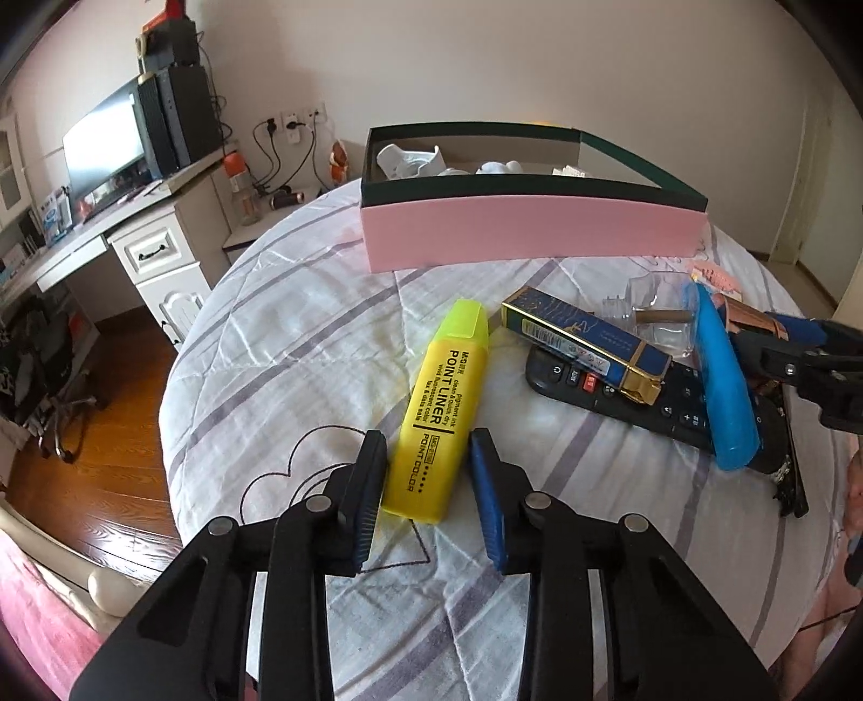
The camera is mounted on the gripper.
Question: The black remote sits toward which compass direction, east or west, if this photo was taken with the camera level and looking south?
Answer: West.

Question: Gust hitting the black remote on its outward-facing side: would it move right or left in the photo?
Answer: Left.

